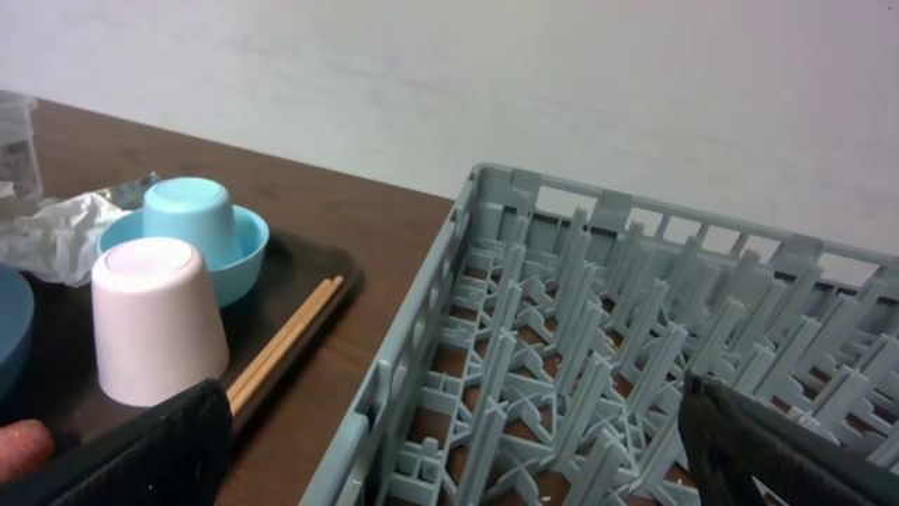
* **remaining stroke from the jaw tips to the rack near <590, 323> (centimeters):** 19.7
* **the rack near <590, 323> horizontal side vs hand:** right
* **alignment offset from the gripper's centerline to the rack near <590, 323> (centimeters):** right: 10.0; down: 10.7
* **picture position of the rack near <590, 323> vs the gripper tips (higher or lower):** higher
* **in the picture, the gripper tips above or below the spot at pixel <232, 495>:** above
